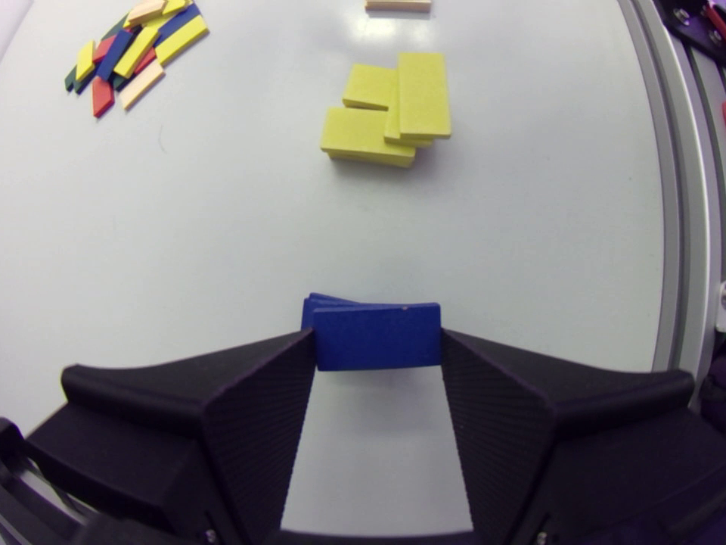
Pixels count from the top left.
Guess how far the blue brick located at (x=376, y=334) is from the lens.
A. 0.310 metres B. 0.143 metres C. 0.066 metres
B. 0.143 metres
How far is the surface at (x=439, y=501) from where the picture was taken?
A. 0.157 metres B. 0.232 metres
A. 0.157 metres
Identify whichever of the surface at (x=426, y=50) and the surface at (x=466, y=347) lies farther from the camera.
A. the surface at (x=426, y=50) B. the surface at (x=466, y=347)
A. the surface at (x=426, y=50)
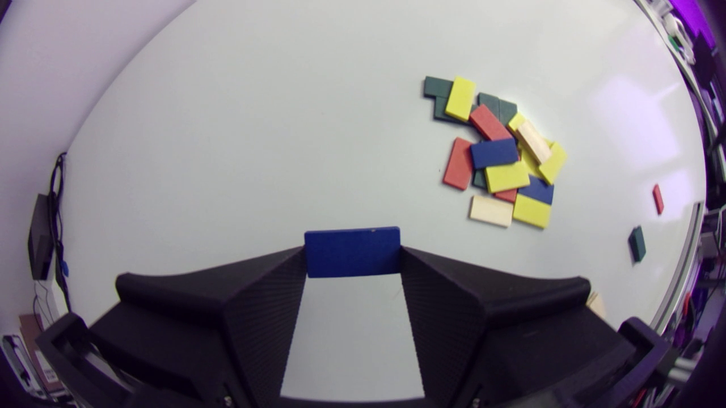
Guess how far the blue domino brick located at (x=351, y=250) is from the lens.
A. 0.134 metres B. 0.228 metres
A. 0.134 metres
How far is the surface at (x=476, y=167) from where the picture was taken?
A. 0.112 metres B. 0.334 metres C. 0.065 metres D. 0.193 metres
D. 0.193 metres
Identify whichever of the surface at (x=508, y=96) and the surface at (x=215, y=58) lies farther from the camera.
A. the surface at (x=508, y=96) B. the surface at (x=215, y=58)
B. the surface at (x=215, y=58)
